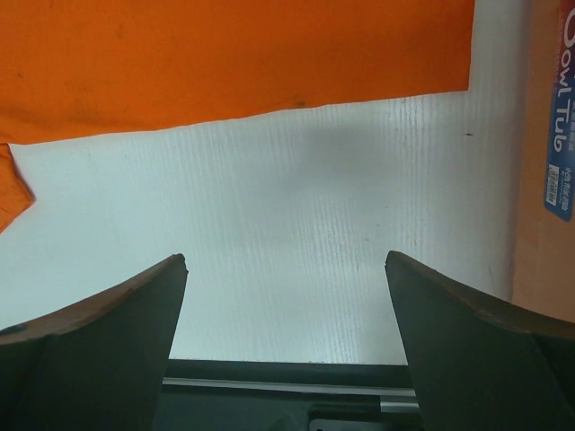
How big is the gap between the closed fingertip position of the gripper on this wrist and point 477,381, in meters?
0.086

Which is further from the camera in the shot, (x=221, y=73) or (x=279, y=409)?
(x=279, y=409)

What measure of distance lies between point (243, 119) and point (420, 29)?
5.08 inches

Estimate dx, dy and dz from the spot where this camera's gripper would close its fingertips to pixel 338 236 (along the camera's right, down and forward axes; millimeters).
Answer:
(39, -4, 115)

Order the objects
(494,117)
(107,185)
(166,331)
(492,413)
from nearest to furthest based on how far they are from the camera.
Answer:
(492,413) < (166,331) < (494,117) < (107,185)

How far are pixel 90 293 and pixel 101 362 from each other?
0.294 meters

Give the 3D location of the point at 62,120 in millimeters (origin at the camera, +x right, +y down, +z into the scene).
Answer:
(-189, -82, 286)

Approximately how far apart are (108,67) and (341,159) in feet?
0.636

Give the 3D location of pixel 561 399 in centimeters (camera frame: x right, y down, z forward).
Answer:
(4.5, 3.0, 5.7)

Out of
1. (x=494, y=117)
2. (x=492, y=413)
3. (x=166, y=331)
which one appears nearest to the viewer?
(x=492, y=413)

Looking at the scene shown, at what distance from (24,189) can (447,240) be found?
0.362 meters

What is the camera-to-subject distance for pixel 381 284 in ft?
0.884

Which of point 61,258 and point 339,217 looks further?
point 61,258

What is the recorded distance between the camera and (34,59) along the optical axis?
27.9 centimetres

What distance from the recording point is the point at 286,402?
32.0 cm

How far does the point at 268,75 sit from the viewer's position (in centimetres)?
23.9

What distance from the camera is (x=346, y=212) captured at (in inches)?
10.16

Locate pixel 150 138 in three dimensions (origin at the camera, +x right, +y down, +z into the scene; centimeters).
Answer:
(-10.8, -6.3, 27.1)

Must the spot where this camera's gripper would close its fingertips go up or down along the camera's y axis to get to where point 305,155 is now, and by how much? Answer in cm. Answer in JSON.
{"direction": "up", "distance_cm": 6.3}

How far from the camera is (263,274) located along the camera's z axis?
0.941ft

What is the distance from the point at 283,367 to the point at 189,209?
0.538 ft

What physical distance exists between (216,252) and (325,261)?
9.1 centimetres

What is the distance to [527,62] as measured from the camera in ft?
0.684

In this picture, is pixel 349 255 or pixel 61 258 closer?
pixel 349 255

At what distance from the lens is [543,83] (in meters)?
0.169

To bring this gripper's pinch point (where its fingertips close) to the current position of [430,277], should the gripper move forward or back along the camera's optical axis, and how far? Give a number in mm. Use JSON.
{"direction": "back", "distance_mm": 41}

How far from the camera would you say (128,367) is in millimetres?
96
